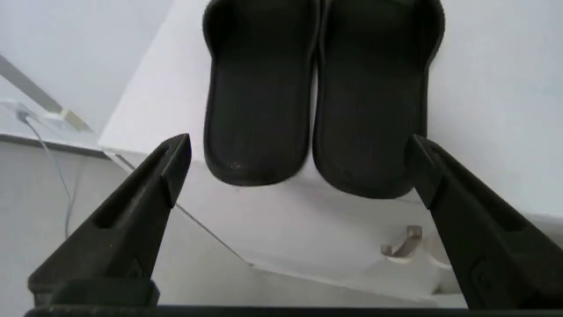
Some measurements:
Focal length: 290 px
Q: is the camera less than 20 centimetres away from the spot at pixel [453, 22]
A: No.
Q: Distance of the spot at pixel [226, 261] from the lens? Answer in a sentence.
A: The distance from the camera to the spot at pixel [226, 261] is 84.0 centimetres.
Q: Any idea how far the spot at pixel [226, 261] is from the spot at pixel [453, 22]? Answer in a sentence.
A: As the crow flies, the spot at pixel [226, 261] to the spot at pixel [453, 22] is 78.2 centimetres.
